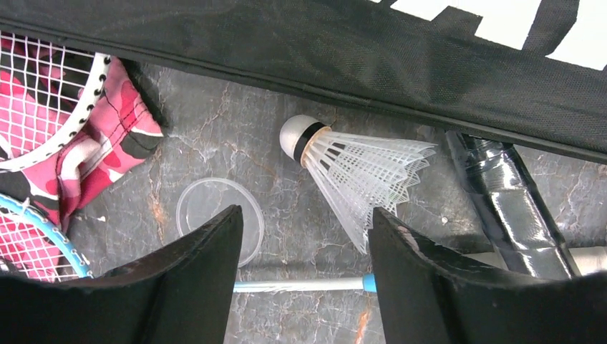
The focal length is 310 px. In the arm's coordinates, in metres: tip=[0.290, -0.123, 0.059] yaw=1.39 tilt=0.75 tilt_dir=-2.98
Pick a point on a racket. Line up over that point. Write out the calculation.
Racket: at (54, 75)
Going straight down, the gripper lands at: (324, 192)
Gap right in the image ≈ -0.161 m
Gap up in the image ≈ 0.071 m
Image right, in the arm's axes = (cos(yaw), sin(yaw)) = (cos(1.39), sin(1.39)) = (0.180, 0.984)
Image up, in the arm's axes = (-sin(yaw), cos(yaw)) = (-0.984, 0.180)
Move = gap right * image right + gap up * image up = -0.161 * (0.180, 0.984) + 0.071 * (-0.984, 0.180) = (-0.099, -0.146) m
New position = tip + move = (0.290, -0.123) + (-0.099, -0.146) = (0.191, -0.269) m
Distance to move = sqrt((-0.099)^2 + (-0.146)^2) = 0.176 m
Lined up already (within 0.02 m)? 0.176 >= 0.02, so no
